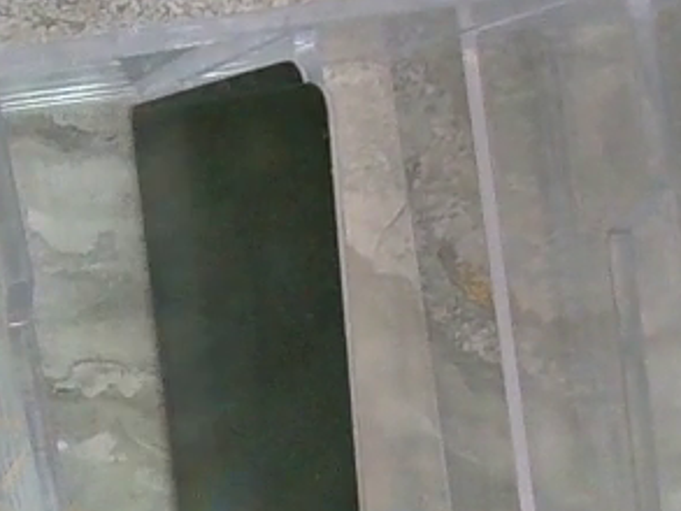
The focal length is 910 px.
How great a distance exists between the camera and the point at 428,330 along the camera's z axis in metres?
0.149

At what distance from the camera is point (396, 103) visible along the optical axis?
0.144 metres

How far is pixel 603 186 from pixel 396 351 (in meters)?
0.044

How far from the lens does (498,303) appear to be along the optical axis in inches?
5.91

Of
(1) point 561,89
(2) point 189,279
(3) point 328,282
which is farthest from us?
(1) point 561,89

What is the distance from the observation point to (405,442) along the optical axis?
0.493 ft

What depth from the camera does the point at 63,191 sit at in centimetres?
13.8

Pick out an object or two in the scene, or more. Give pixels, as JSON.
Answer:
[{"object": "dark credit card", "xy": [238, 300]}]

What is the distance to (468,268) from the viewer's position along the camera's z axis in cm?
14.9

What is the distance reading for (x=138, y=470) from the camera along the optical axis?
0.472 ft

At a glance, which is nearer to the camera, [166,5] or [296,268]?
[296,268]

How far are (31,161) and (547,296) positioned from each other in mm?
85

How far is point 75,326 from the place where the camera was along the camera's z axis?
140mm

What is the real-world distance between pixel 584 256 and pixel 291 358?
2.64 inches

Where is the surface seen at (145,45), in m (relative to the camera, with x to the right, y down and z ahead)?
(-0.030, -0.032, 0.137)

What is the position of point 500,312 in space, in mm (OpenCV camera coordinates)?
(27, 9, 150)

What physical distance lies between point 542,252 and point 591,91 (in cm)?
2.8
